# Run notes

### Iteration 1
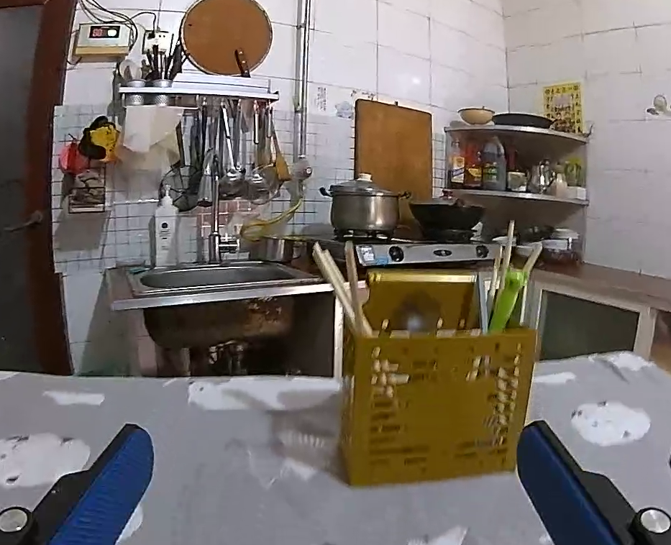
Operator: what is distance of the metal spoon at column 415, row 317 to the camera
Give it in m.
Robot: 0.40
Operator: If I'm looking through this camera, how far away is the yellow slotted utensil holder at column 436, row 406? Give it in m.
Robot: 0.33
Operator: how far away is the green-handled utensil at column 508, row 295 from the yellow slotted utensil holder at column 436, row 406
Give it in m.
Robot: 0.12
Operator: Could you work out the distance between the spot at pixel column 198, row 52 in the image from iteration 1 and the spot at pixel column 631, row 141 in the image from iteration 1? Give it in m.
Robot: 1.96

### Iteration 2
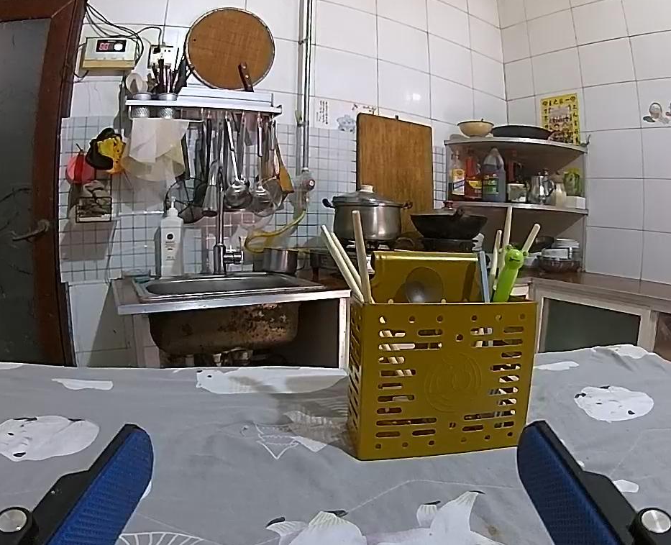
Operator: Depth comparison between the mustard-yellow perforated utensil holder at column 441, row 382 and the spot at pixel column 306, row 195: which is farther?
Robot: spot at pixel column 306, row 195
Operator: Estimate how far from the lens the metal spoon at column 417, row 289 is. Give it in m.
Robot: 0.41
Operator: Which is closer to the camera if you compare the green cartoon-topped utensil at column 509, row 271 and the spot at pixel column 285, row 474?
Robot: spot at pixel column 285, row 474
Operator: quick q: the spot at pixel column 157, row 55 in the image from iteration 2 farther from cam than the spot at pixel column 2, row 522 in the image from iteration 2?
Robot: Yes.
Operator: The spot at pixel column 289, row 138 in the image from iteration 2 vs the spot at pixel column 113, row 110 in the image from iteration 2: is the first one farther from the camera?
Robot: Yes.
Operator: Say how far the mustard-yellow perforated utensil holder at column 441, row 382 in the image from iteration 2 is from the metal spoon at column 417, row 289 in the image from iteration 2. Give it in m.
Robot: 0.10
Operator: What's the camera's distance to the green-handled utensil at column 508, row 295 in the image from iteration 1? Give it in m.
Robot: 0.38
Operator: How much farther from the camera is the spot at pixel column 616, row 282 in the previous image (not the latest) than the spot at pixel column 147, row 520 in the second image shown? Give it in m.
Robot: 1.21
